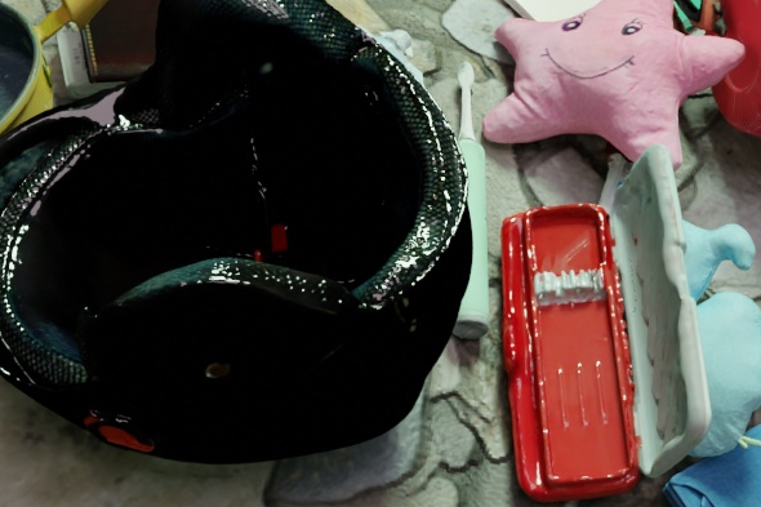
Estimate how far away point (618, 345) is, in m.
0.696
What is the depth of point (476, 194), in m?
0.806
